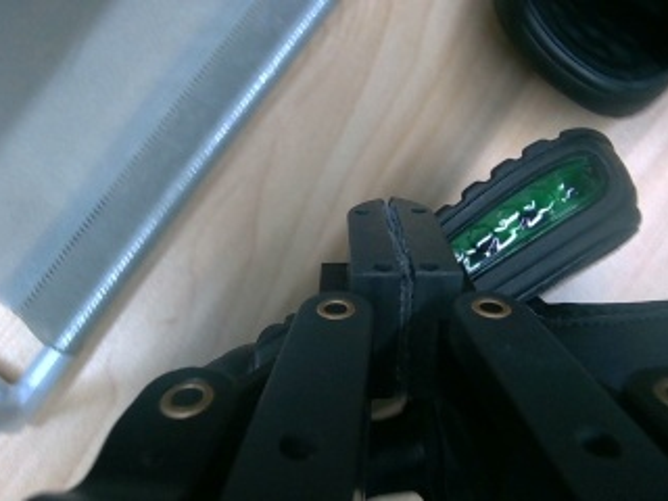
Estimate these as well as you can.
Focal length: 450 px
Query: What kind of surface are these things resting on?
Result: A light wood-grain surface
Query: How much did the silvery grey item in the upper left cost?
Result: I can't tell its price from the photo.
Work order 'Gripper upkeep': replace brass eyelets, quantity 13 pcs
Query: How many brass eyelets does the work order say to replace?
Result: The work order says to replace 13 pcs.
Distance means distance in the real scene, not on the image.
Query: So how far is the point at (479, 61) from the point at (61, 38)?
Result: 0.176 m
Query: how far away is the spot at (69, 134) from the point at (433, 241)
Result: 0.165 m
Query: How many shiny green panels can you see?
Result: There is one shiny green panel.
